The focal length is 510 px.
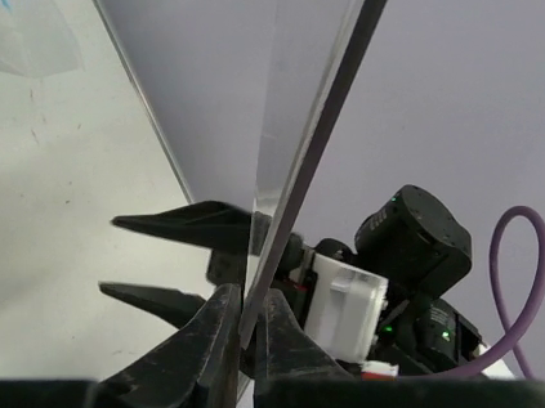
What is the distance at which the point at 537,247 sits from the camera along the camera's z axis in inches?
25.37

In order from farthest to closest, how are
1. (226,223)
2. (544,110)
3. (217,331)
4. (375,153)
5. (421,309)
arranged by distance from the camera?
(375,153) > (544,110) > (421,309) > (226,223) > (217,331)

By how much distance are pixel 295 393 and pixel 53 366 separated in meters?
0.473

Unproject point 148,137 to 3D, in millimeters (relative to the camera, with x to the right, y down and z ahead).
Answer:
(-160, -86, 659)

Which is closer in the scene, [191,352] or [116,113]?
[191,352]

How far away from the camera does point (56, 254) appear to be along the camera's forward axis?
1.569 feet

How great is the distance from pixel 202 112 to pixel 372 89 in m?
0.236

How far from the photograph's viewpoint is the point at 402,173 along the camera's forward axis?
66.0 cm

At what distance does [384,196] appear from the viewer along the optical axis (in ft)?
2.233

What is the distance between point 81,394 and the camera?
0.121 ft

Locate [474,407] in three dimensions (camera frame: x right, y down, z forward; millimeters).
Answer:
(13, 13, 32)

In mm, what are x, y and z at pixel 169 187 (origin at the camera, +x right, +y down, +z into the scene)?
(-136, -21, 668)

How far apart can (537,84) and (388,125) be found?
0.558 feet

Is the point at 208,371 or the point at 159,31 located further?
the point at 159,31

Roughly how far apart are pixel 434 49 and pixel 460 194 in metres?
0.183

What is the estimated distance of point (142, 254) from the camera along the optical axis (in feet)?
1.929

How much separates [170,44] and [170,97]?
7.1 cm

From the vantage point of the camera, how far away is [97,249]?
0.528 meters

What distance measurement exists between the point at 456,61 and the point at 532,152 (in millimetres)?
141

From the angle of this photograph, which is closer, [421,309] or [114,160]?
[421,309]

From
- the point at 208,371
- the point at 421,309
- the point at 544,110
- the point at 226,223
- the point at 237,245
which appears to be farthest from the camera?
the point at 544,110

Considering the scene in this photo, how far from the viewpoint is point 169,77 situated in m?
0.710

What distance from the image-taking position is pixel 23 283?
44.0 cm
